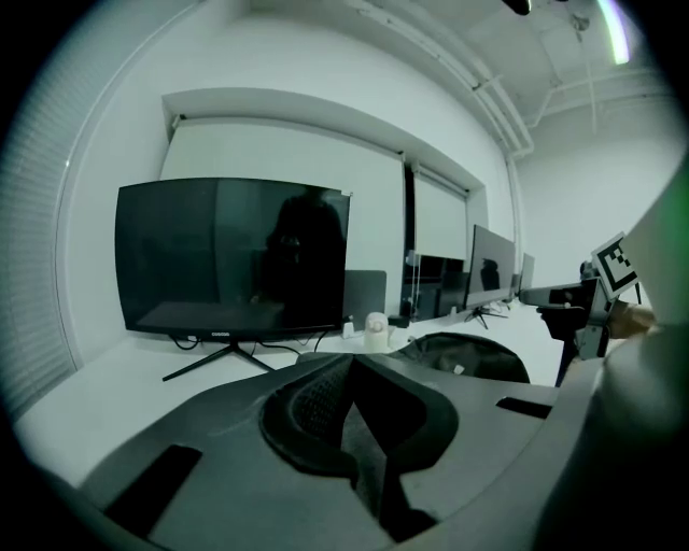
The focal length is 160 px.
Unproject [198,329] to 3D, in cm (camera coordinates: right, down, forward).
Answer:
(-34.9, 12.9, 29.6)

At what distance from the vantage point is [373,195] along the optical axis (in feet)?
2.590

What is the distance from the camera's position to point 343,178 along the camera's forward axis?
722 millimetres

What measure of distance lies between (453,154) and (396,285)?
0.992 metres

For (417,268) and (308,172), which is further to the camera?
(417,268)

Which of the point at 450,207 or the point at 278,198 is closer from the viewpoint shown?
the point at 278,198

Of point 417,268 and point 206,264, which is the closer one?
point 206,264

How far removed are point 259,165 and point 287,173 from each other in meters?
0.129

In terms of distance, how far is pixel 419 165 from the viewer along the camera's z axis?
3.021 feet

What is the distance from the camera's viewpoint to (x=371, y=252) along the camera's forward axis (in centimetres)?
80.7

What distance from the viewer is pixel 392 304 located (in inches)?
34.69

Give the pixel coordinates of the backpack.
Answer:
[474, 354]

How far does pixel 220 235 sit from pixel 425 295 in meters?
1.134

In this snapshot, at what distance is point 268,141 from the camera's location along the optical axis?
572 mm

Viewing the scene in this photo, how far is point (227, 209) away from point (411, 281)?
0.991 metres

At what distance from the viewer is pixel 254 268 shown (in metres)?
0.326

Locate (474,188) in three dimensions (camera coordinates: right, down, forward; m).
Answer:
(1.115, -0.760, 1.112)

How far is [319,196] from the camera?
0.353 meters
